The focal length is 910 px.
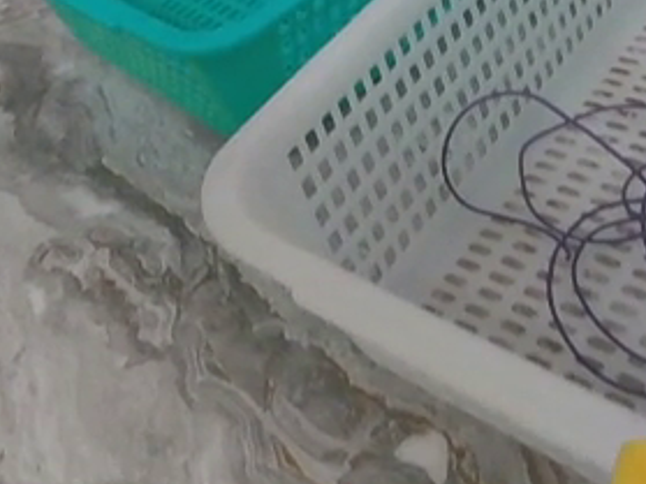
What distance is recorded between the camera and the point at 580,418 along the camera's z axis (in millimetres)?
229

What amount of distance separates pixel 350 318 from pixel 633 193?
194 millimetres

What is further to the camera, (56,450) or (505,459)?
(56,450)

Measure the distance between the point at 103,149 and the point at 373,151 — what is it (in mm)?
198

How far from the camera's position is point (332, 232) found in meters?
0.353

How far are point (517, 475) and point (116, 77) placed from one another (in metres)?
0.339

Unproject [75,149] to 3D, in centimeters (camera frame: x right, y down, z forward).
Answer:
(-14.1, -5.3, 50.3)

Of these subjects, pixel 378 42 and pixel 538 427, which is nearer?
pixel 538 427

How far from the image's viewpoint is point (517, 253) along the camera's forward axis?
392 mm

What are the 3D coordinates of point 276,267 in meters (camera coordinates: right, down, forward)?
(-0.015, 0.007, 0.278)

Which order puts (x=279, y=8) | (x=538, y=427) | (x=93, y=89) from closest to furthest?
(x=538, y=427)
(x=279, y=8)
(x=93, y=89)

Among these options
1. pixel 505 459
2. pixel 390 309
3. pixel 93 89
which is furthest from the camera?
pixel 93 89

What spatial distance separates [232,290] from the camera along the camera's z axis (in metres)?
0.414

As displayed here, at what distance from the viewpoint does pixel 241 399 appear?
37.5 centimetres

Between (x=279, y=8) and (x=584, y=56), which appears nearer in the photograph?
(x=279, y=8)

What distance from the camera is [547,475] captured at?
0.333 metres

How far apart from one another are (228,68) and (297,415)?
0.489 ft

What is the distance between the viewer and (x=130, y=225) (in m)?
0.454

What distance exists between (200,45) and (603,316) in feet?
0.630

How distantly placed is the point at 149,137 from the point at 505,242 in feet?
0.692

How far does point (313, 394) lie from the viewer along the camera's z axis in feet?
1.217

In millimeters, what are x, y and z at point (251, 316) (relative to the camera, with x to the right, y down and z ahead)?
(-32, 32, 402)

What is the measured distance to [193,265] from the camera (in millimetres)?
428
